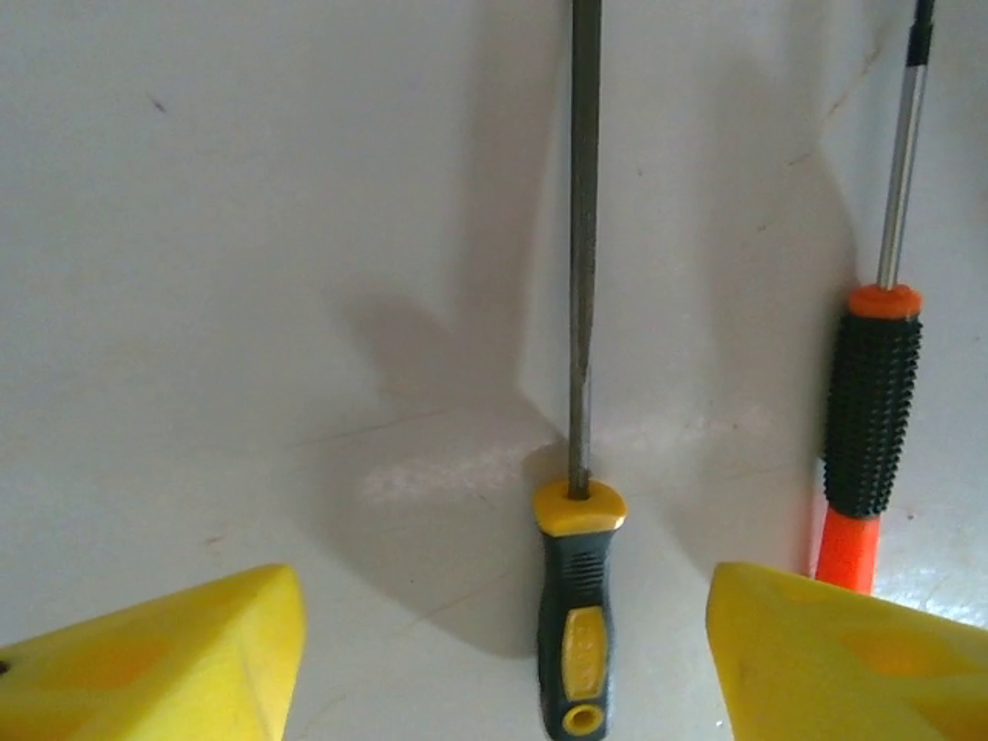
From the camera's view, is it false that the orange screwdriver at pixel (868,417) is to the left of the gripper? yes
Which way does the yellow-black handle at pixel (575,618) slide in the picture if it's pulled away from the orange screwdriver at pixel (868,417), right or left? left
